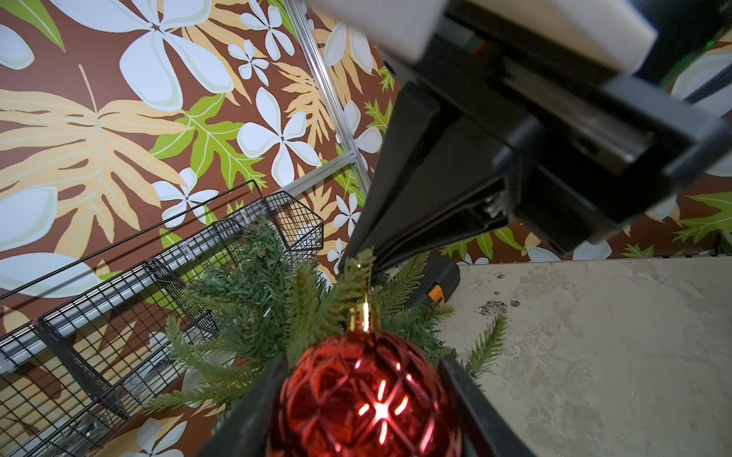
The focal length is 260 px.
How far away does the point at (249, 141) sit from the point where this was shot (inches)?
22 in
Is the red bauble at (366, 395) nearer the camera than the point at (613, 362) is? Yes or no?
Yes
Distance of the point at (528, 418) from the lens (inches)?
14 in
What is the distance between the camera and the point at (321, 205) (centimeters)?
72 cm
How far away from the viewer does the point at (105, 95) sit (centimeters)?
39 cm
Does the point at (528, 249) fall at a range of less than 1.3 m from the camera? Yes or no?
Yes
